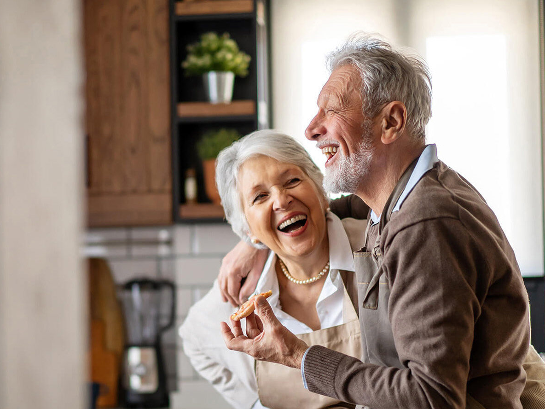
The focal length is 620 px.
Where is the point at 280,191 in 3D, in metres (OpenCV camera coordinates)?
(0.02, -0.04, 1.77)

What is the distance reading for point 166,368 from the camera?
327 centimetres

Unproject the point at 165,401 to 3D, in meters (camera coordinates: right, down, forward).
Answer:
(-0.54, 0.99, 3.12)

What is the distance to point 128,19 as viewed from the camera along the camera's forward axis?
309 centimetres

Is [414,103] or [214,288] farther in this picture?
[214,288]

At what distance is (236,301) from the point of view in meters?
1.88

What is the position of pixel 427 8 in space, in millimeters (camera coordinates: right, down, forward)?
(841, -1062, 3379)

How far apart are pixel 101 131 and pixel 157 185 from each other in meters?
0.40

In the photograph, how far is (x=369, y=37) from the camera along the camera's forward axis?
1.52m

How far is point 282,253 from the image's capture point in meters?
1.81

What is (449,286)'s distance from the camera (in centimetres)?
103

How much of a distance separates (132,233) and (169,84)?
0.83m

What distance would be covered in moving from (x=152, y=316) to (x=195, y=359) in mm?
1233

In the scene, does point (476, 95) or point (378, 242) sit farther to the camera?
point (476, 95)

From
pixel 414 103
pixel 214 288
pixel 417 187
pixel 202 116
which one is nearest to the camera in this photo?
pixel 417 187

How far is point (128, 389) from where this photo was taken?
3090mm

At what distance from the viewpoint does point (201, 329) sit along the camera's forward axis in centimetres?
197

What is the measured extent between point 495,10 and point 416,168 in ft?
7.95

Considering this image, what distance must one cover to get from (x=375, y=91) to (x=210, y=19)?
1.84m

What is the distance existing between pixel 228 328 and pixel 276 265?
508 mm

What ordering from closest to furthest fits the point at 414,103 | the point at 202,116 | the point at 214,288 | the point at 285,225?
the point at 414,103
the point at 285,225
the point at 214,288
the point at 202,116

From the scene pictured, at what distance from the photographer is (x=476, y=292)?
42.6 inches

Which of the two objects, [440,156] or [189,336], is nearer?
[189,336]
